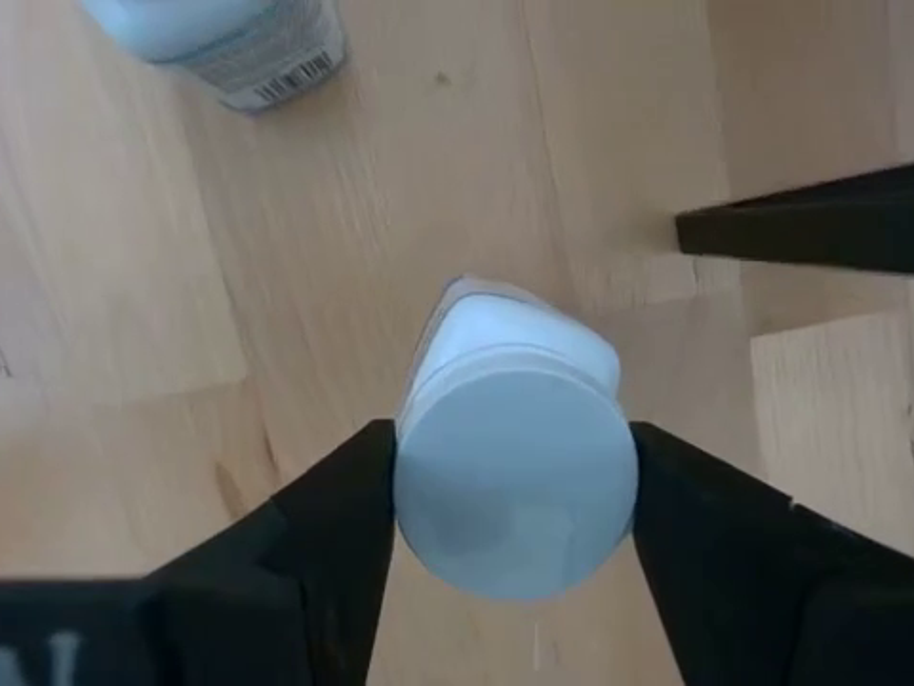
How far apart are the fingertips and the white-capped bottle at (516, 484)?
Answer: 1.6 centimetres
